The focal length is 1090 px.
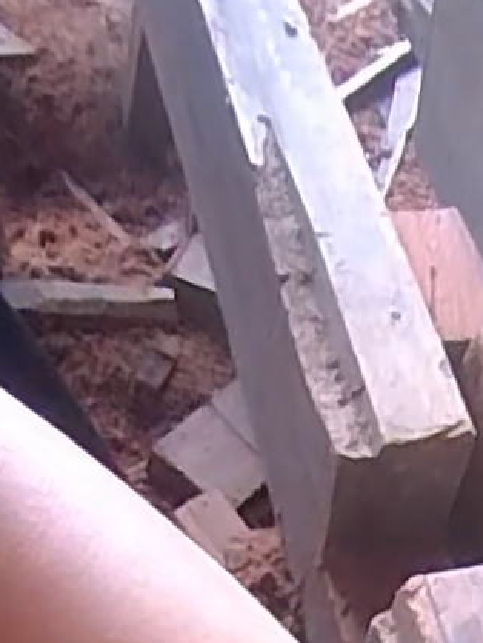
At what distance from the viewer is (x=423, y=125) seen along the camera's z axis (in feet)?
2.24

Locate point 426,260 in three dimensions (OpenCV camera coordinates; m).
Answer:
(0.080, -0.025, 0.478)

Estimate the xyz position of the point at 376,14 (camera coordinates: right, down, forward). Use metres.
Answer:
(0.162, -0.361, 1.374)

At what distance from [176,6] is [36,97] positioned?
70.9cm

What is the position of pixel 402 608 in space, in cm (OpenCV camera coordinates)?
(5.2, 9.2, 34.3)

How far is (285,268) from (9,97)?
938 mm

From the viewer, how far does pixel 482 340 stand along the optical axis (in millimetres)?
433

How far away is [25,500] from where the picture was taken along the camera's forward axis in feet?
0.81

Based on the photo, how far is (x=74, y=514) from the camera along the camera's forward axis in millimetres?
248

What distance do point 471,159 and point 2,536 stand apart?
0.45 meters

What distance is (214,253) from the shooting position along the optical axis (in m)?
0.61

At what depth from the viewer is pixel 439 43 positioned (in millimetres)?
652

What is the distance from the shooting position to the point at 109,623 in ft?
0.76

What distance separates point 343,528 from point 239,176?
181mm

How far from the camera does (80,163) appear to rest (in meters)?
1.28

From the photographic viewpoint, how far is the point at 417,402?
396 mm

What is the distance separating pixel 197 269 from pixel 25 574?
0.84 meters
